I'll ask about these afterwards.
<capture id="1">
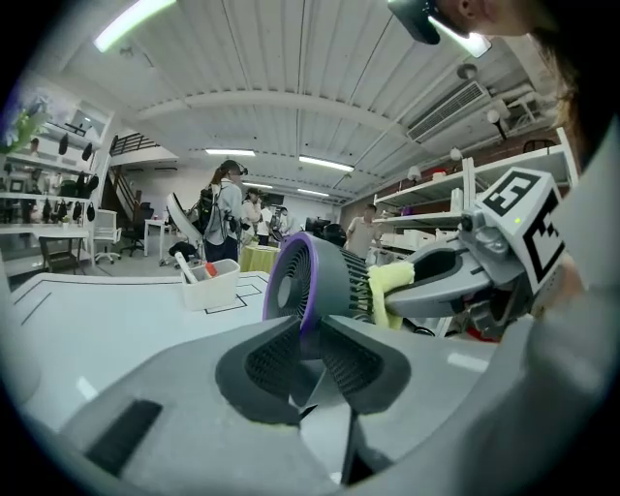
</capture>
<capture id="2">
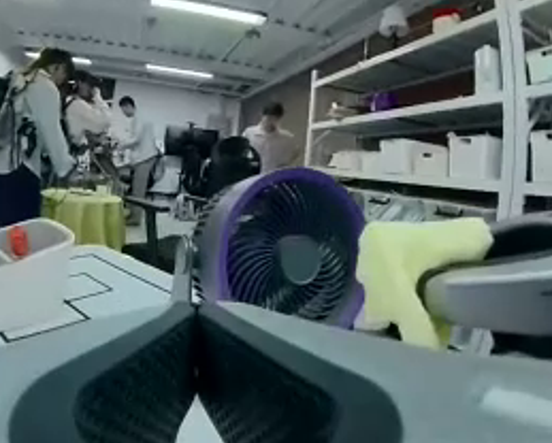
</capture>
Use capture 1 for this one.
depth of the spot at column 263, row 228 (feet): 12
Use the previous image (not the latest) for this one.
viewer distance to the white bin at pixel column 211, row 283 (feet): 1
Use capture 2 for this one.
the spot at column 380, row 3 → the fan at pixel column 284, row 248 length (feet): 13
